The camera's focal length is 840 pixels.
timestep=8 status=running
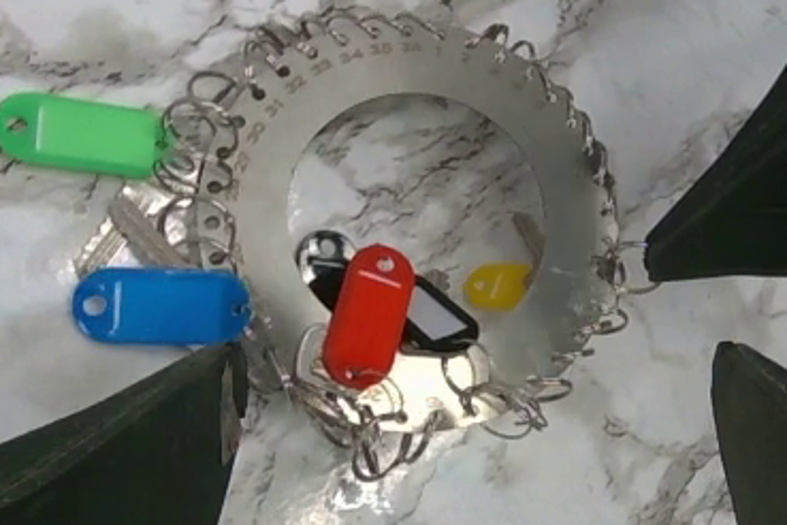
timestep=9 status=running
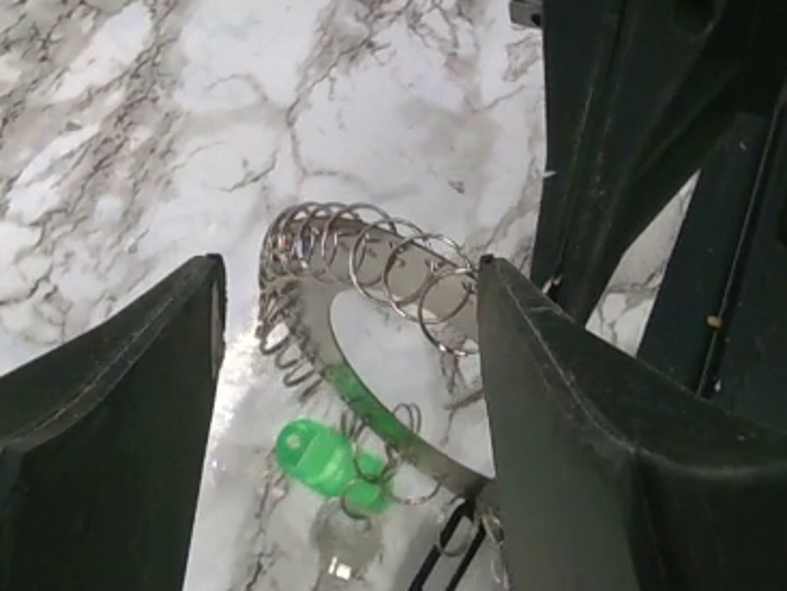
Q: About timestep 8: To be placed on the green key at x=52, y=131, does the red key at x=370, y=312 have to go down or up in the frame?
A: Up
